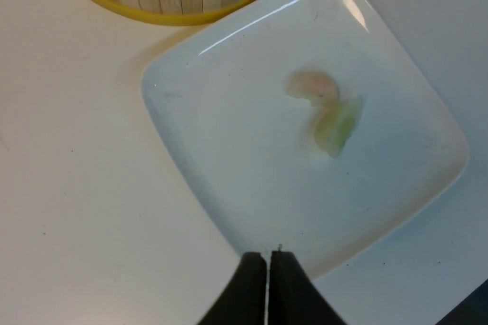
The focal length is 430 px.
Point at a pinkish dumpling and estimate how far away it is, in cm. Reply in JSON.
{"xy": [312, 86], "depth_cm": 39.0}
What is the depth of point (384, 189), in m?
0.381
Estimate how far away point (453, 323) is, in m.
0.376
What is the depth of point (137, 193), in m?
0.355
